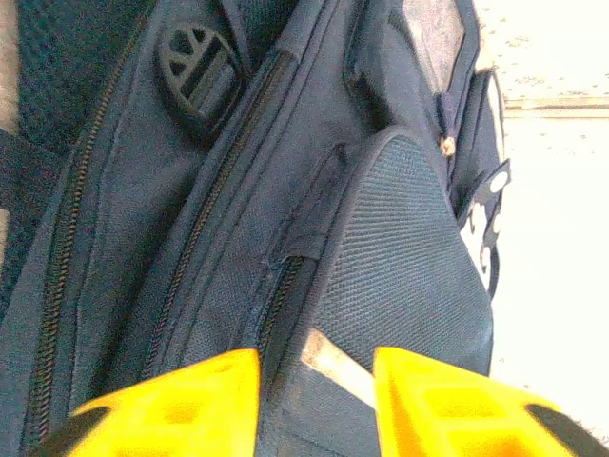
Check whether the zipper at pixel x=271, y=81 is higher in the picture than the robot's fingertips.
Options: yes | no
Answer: yes
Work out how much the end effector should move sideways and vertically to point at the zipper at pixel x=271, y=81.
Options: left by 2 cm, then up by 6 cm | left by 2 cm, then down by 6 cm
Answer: left by 2 cm, then up by 6 cm
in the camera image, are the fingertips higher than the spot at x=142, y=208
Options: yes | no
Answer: no
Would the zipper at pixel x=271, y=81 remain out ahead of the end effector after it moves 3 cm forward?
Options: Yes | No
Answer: Yes
